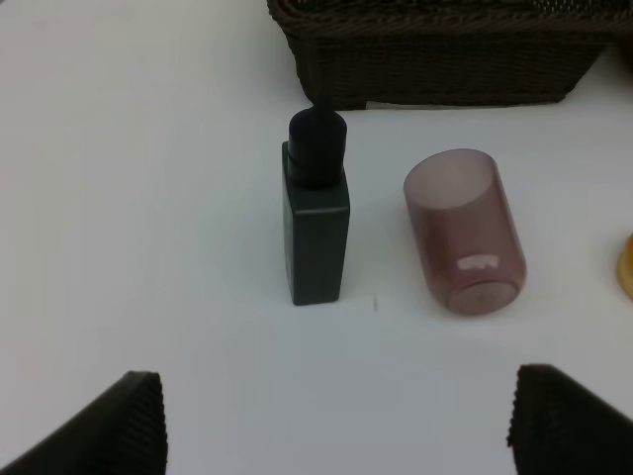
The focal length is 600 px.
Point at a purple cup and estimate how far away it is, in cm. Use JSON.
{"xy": [466, 233], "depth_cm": 38.7}
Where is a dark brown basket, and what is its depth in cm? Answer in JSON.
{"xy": [435, 59], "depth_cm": 48.2}
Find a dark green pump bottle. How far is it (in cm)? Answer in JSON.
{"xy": [318, 217], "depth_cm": 32.5}
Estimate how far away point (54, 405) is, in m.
0.368
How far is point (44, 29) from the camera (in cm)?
60.0
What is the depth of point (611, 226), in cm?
46.6
